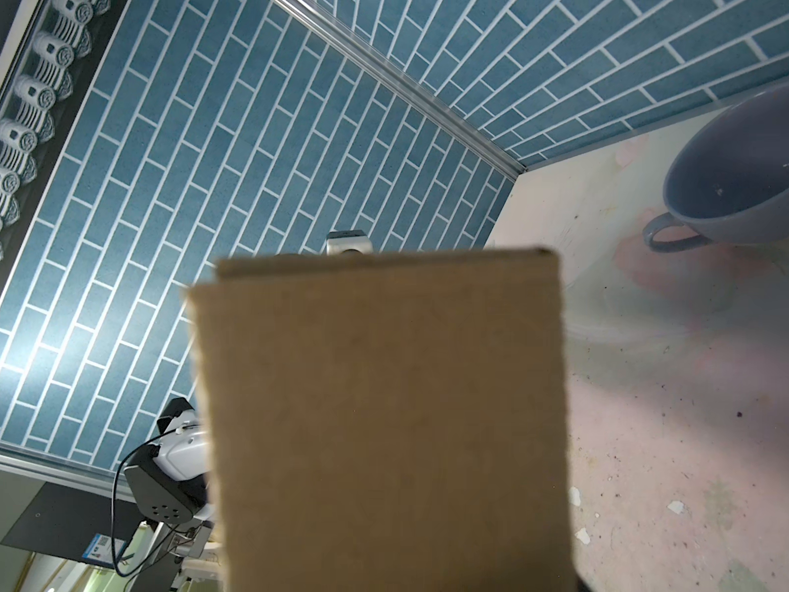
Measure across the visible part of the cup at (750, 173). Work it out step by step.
Physical size ≈ 12.2 cm
Edges: (722, 112), (782, 239)
Size in the image = √((782 - 722)² + (239 - 112)²) = 140 px
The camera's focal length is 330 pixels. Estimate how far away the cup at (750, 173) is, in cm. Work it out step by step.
Distance = focal length · physical size / size in the image = 330 · 12.2 / 140 = 28.8 cm
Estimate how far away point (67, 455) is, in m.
0.71
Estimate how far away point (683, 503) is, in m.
0.28
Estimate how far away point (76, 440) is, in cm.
70.7
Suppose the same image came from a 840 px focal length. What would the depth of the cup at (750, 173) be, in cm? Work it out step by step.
Distance = focal length · physical size / size in the image = 840 · 12.2 / 140 = 73.2 cm
